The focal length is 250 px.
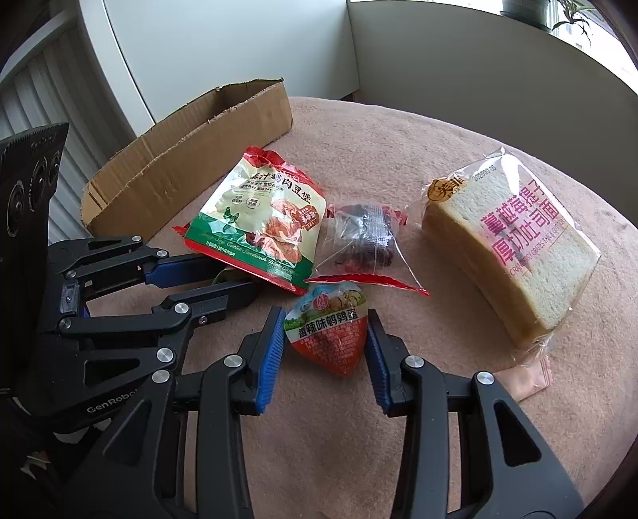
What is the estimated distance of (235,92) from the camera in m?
0.293

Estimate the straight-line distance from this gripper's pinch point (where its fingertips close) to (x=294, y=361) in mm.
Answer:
27

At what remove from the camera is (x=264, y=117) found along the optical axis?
0.749ft

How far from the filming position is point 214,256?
123 millimetres

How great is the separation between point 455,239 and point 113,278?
19.8cm

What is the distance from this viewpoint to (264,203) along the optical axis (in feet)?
0.477

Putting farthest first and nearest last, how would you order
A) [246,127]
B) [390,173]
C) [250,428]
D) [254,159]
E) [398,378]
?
1. [246,127]
2. [390,173]
3. [254,159]
4. [250,428]
5. [398,378]

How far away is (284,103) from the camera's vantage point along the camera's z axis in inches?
9.41

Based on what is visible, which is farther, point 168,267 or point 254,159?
point 254,159

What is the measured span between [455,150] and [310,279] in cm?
19.3

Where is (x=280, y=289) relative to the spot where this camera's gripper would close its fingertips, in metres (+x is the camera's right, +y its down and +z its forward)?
(-0.025, -0.014, 0.015)

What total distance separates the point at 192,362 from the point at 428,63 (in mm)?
772

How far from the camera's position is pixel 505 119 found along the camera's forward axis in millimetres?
441

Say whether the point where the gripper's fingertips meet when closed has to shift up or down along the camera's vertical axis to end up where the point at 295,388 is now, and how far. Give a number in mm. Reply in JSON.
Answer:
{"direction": "down", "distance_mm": 31}

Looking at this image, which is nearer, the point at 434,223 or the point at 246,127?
the point at 434,223

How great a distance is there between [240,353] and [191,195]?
0.611ft

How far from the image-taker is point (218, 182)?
229 millimetres

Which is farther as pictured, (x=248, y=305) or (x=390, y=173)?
(x=390, y=173)

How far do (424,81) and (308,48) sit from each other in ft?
1.084

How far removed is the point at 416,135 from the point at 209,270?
9.02 inches

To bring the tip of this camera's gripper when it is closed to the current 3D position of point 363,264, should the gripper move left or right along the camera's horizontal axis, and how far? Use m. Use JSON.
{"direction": "right", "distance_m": 0.019}

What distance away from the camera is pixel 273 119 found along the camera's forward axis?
240 mm

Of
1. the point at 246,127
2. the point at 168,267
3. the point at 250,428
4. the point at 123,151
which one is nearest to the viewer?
the point at 250,428

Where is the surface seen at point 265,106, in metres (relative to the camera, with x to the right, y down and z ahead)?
(-0.057, -0.153, 0.221)

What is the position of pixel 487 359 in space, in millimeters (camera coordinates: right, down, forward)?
(87, 56, 97)

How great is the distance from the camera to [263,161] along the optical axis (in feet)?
0.547

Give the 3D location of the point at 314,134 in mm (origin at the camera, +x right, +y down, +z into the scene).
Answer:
(-6, -129, 249)
